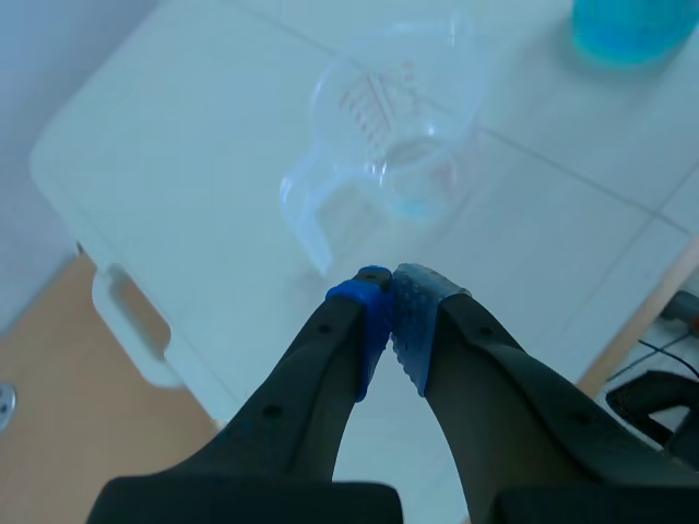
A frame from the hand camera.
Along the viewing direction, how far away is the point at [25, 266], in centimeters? ~67.1 centimeters
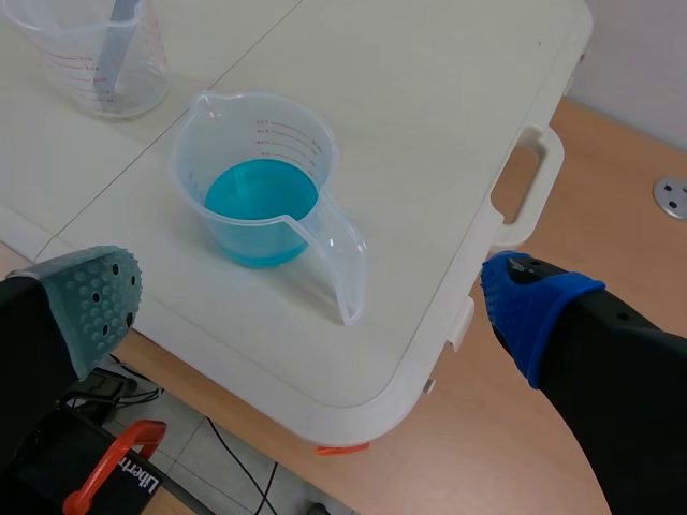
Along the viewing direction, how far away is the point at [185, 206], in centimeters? ~32.2 centimeters
